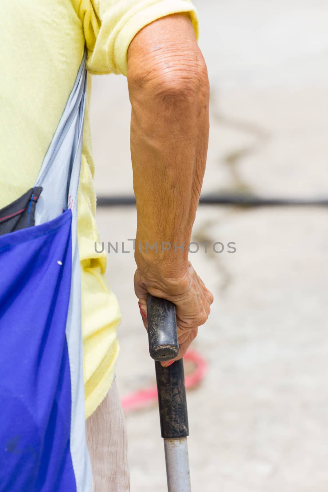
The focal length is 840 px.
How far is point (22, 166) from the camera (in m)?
0.784
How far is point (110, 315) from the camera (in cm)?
87.8
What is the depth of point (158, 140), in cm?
81.3
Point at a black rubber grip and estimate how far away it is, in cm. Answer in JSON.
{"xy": [172, 400], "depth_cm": 98.1}
